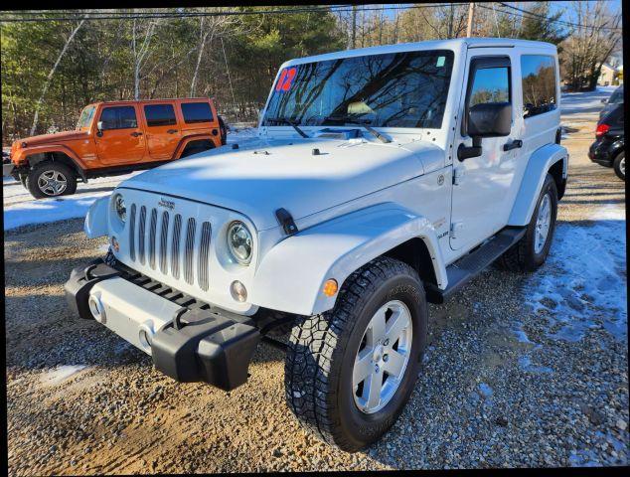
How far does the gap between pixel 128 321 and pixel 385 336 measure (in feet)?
4.23

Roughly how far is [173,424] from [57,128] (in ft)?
39.9

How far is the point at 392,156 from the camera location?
2580 mm

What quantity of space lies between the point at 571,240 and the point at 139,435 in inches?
197

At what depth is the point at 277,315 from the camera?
214cm

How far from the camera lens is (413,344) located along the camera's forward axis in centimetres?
244

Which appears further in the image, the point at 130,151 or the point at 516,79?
the point at 130,151

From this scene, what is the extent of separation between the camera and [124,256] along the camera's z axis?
2.67m

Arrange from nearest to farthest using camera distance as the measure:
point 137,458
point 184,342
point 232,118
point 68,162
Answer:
point 184,342, point 137,458, point 68,162, point 232,118

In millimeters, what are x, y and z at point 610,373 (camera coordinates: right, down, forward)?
(1884, 858, 2779)

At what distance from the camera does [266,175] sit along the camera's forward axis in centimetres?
233

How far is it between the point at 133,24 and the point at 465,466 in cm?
1897

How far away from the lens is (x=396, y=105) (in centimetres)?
303

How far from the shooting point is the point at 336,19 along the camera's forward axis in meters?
25.2

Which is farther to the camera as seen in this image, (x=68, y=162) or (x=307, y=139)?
(x=68, y=162)

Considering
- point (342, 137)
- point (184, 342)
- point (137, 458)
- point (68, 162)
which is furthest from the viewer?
point (68, 162)

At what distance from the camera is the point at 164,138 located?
10.6m

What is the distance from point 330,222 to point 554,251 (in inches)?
149

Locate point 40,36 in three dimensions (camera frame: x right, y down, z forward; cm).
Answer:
(-628, -462, 997)

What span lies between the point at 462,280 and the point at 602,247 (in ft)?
9.87

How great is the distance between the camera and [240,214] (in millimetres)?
1990

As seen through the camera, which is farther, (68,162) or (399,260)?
(68,162)

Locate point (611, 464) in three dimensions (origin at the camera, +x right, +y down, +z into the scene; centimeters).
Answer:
(145, 111, 213)
